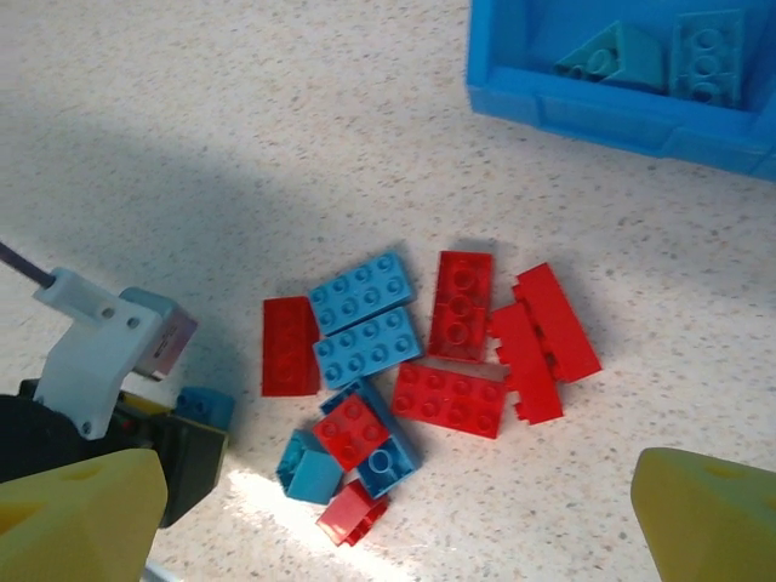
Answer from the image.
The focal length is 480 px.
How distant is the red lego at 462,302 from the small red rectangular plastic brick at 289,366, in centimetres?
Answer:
11.7
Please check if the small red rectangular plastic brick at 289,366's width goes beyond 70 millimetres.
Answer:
nope
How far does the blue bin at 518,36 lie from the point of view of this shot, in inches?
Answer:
11.0
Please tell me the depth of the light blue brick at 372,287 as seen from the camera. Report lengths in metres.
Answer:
0.299
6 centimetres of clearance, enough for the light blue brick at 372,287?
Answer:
yep
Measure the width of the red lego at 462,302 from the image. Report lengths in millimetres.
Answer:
32
